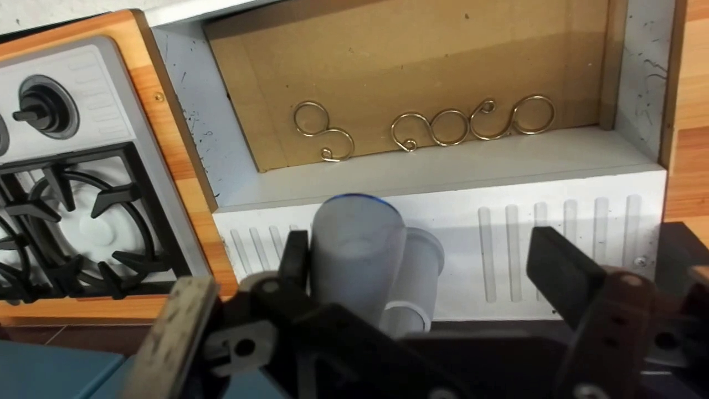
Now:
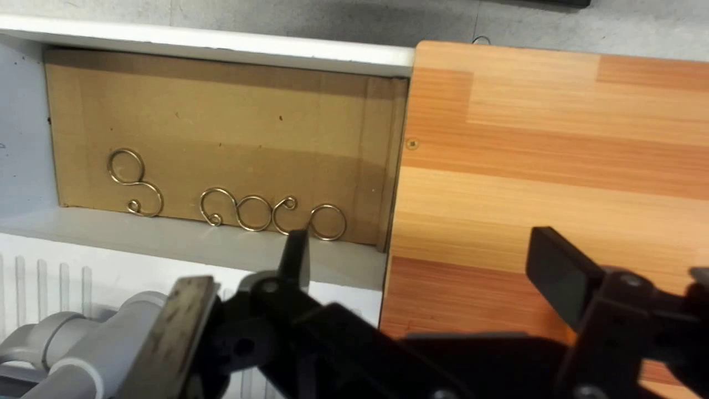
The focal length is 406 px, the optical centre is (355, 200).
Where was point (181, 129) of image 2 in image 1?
[356, 64]
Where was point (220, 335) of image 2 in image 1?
on the gripper
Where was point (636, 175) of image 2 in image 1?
out of view
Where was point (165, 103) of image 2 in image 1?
[333, 41]
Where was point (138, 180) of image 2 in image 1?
[325, 129]
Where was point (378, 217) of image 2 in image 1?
[598, 92]
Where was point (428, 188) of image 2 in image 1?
out of view
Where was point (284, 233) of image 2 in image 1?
[486, 138]
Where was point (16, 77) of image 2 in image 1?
[197, 62]
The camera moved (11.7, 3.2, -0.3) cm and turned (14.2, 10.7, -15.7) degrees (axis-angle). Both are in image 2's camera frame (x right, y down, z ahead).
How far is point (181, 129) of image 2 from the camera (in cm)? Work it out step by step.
Same point in image 1: (356, 64)
Lens distortion: small
Without the rotation = (356, 64) rotated by (-14.2, -10.7, 15.7) degrees = (304, 163)
Parallax in x = 304 - 181 = 123 px
Pixels from centre = 304 - 355 = -51 px
Depth = (focal length * move right - pixels from centre * move ahead) / parallax = (406 * 11.7 - (-51) * (-0.3)) / 123 = (4750.2 - 15.3) / 123 = 4734.9 / 123 = 38.5 cm
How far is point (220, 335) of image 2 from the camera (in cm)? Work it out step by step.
Same point in image 1: it moves with the camera, so can't triangulate
Depth by eye ~ 10.7 cm
